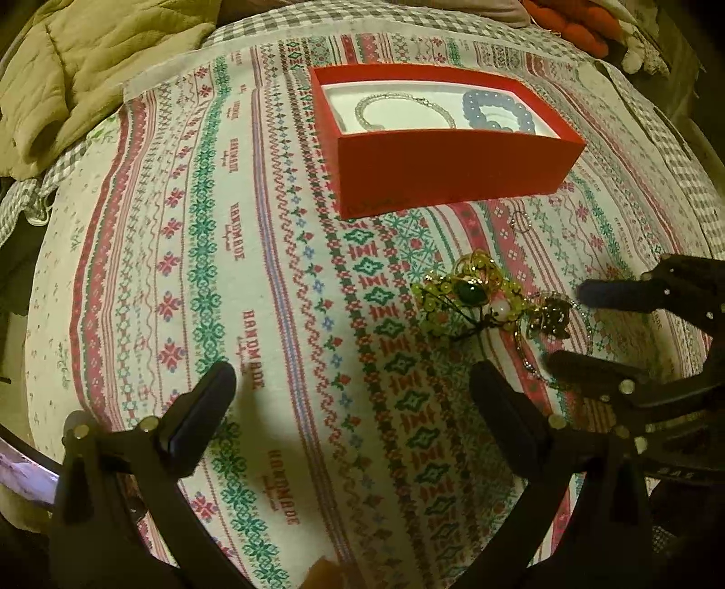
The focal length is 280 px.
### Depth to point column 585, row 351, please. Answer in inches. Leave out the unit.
4.9

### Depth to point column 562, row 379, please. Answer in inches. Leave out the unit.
4.4

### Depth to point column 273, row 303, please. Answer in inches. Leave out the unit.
5.4

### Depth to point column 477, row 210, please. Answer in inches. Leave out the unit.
6.3

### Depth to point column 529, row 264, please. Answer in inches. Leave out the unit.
5.9

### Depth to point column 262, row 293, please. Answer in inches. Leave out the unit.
5.5

